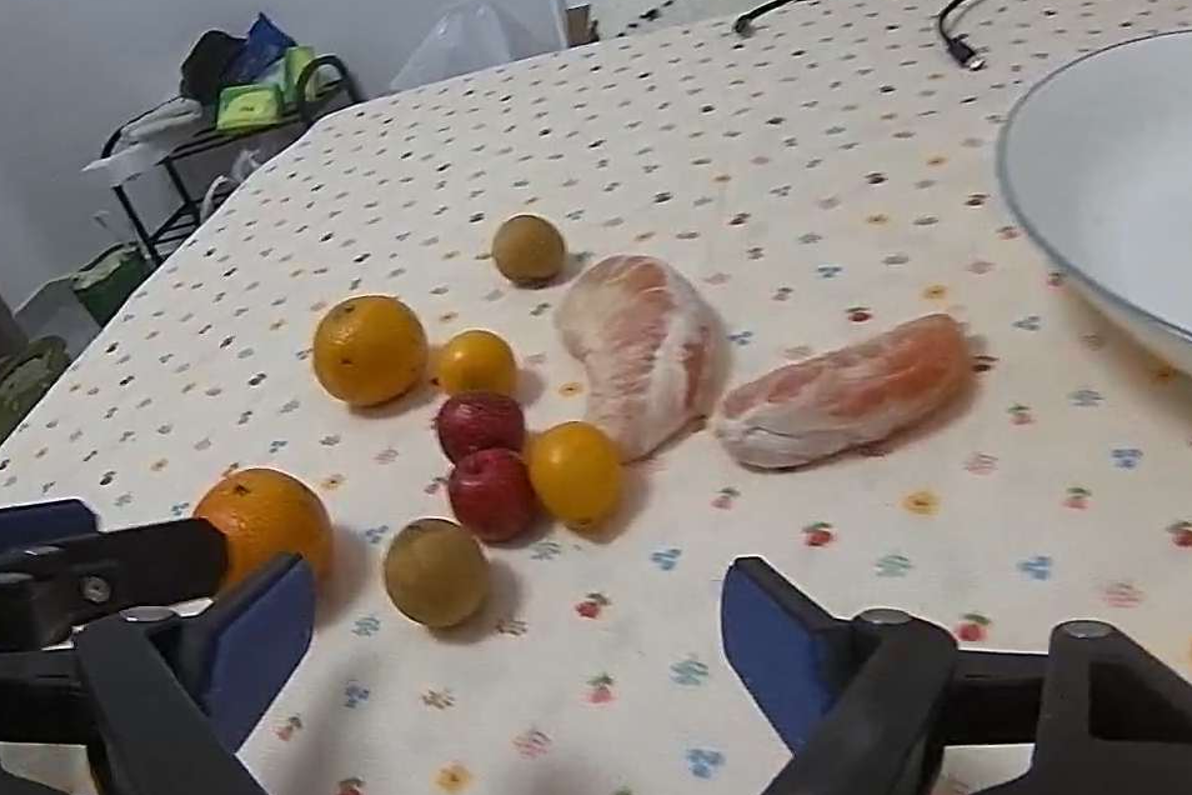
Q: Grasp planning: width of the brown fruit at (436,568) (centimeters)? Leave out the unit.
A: 2.7
